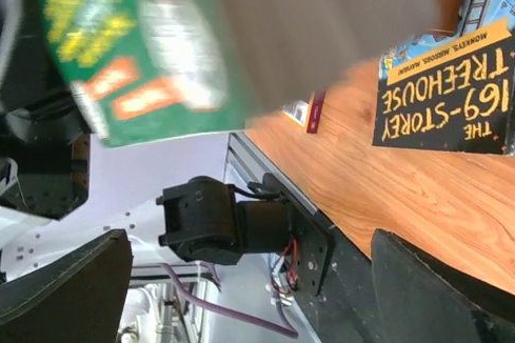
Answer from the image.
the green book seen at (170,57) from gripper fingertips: 7.6 centimeters
